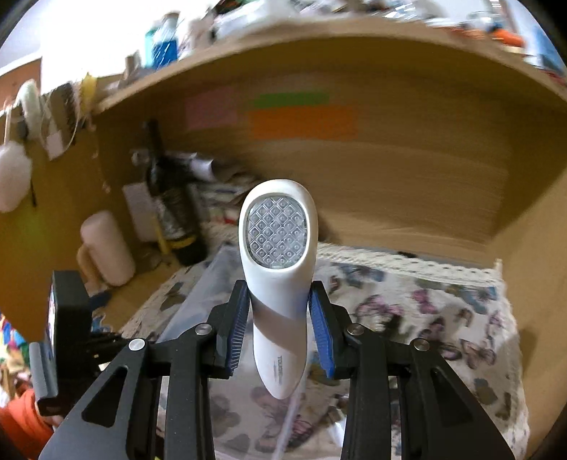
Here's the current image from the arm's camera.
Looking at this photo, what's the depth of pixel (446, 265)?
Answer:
315 millimetres, roughly.
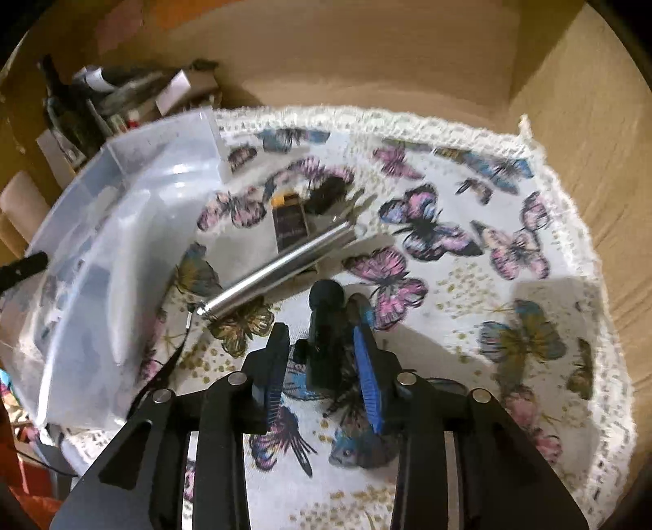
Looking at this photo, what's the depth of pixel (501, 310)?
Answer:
127 millimetres, roughly.
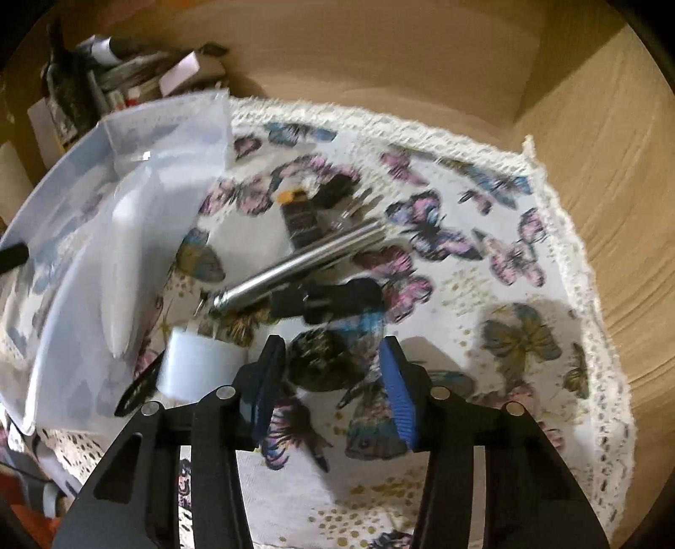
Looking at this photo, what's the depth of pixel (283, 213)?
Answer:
179 millimetres, roughly.
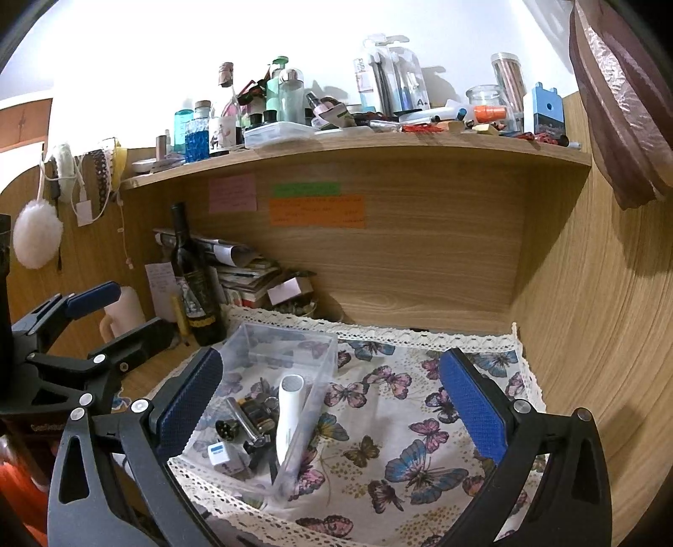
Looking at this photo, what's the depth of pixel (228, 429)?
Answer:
277 millimetres, roughly.
